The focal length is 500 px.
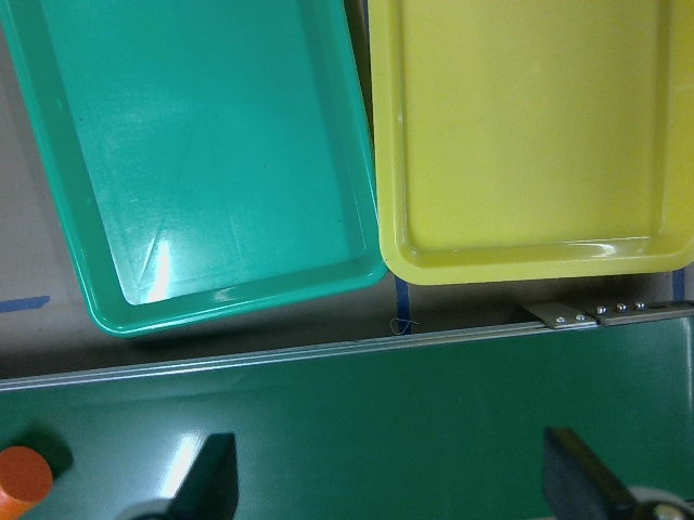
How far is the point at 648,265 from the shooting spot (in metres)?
0.396

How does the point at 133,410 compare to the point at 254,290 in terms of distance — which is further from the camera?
the point at 254,290

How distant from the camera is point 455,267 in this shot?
1.299ft

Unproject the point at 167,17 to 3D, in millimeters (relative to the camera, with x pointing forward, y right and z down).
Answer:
(388, -140, -187)

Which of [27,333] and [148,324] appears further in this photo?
[27,333]

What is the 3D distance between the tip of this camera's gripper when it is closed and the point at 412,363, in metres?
0.210

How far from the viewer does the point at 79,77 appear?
0.395 metres

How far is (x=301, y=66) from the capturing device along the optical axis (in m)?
0.395

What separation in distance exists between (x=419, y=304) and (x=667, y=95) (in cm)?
25.7

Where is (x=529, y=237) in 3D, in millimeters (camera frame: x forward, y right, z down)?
(421, 150, -19)

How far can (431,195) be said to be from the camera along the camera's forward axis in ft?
1.358

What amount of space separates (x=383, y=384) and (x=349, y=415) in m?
0.035

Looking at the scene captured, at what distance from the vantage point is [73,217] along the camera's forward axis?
395mm

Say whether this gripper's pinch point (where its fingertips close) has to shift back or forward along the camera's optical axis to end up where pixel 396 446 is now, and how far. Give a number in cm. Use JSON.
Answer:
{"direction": "forward", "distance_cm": 21.7}

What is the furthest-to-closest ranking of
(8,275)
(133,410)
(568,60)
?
(8,275) → (568,60) → (133,410)

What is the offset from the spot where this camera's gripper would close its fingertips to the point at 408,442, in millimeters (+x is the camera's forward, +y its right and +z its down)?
(216, 32, 79)

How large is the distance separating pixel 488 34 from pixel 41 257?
1.339 feet

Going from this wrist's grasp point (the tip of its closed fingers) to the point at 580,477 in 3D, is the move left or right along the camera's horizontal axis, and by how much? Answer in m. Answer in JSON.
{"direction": "right", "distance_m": 0.044}

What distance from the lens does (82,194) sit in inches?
15.82

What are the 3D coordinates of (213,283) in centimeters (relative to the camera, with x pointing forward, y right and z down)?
(42.5, -11.5, 2.0)

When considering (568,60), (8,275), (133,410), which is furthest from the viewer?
(8,275)

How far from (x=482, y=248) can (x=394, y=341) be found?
11.3 centimetres

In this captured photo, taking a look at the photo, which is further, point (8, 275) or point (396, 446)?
point (8, 275)

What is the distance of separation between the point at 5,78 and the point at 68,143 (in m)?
0.074

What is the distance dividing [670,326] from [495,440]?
0.496 ft

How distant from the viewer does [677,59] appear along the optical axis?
1.274ft

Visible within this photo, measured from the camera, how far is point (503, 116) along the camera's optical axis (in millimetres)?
404
